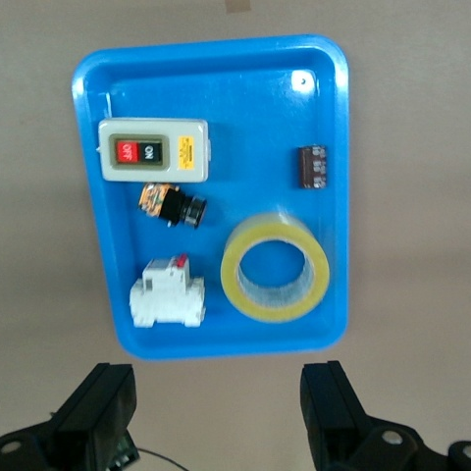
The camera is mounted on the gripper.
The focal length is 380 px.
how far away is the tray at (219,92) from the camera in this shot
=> 38.9 centimeters.
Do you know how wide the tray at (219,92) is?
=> 26.6 centimeters.
